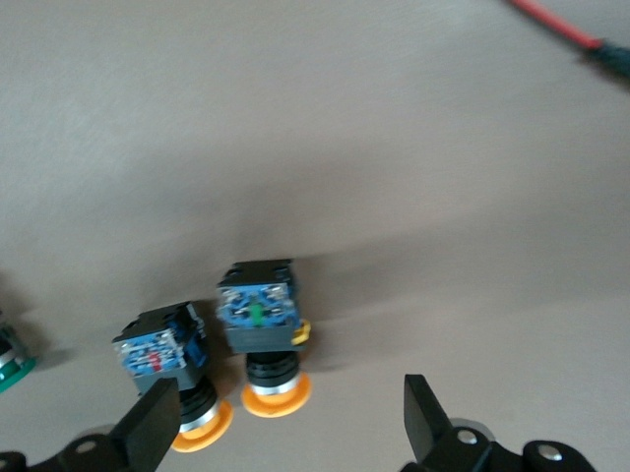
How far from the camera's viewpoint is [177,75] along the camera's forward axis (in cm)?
17.2

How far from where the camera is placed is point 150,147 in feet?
0.610

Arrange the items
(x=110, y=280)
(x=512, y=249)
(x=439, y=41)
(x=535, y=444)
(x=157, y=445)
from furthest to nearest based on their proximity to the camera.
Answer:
(x=110, y=280) → (x=512, y=249) → (x=439, y=41) → (x=157, y=445) → (x=535, y=444)

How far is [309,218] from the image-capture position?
0.640ft

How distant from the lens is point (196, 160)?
18.7 cm

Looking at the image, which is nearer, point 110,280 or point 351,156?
point 351,156

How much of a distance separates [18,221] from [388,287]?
8.04 inches

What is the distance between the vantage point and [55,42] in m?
0.171

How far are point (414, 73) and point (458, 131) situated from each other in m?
0.033

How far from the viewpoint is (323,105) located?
0.571 ft

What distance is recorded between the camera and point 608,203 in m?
0.182

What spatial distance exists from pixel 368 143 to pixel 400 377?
0.140 meters

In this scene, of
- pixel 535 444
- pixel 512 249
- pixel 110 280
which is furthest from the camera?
pixel 110 280

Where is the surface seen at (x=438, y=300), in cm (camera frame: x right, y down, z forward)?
(6.6, 3.3, 20.7)

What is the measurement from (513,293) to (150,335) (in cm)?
19.2

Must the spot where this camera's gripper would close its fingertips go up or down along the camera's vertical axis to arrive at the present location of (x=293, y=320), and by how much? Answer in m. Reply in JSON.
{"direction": "up", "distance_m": 0.022}

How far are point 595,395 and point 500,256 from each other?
0.372 ft

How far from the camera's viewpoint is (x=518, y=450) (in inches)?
9.60

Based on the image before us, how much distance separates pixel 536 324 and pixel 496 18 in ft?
0.511

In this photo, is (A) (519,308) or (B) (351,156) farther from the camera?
(A) (519,308)

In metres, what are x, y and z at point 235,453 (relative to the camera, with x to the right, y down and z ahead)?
(-0.057, 0.148, 0.262)

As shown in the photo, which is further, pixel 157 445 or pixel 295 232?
pixel 295 232

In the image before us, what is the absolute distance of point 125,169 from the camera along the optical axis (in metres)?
0.191

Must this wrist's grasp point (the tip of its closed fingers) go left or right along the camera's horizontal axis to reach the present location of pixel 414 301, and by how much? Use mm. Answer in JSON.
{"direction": "right", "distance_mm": 63}

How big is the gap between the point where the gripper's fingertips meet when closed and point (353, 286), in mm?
65

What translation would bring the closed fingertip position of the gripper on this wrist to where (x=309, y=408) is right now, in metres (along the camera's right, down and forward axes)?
(0.005, 0.045, 0.078)

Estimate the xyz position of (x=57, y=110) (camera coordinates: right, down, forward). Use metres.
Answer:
(-0.125, -0.062, 0.182)
